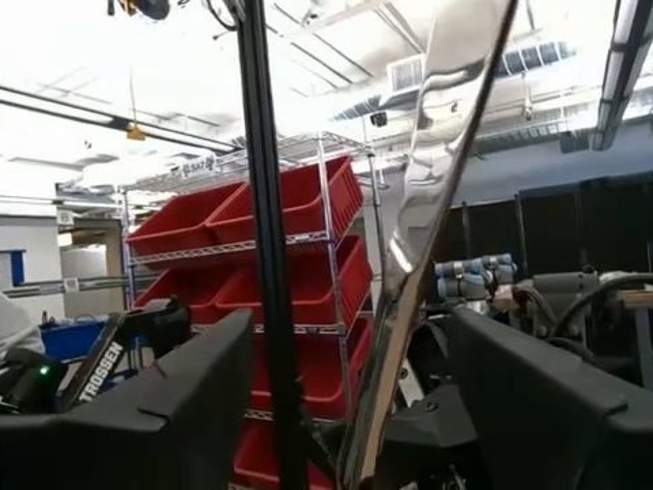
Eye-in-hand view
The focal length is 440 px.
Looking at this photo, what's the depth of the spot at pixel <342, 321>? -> 159.9 cm
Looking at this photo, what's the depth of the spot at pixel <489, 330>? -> 9.1 cm
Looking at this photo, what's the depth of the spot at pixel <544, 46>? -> 342.5 cm
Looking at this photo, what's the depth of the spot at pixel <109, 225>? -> 392.6 cm
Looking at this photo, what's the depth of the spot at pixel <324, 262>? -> 166.0 cm
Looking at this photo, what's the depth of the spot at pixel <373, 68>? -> 394.5 cm
